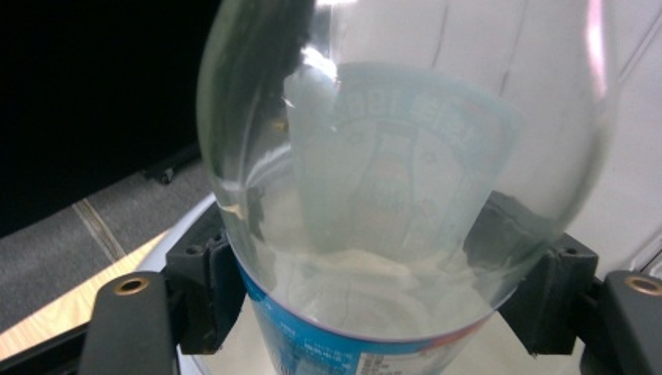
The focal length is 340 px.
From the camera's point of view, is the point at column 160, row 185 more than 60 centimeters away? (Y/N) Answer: Y
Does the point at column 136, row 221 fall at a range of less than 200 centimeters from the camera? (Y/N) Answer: Y
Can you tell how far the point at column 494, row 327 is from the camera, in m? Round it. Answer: approx. 0.36 meters
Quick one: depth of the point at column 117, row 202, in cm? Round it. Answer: approx. 128 centimeters
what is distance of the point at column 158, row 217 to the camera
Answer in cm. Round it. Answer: approx. 126 centimeters
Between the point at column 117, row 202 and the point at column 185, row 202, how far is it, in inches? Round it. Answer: approx. 10 inches
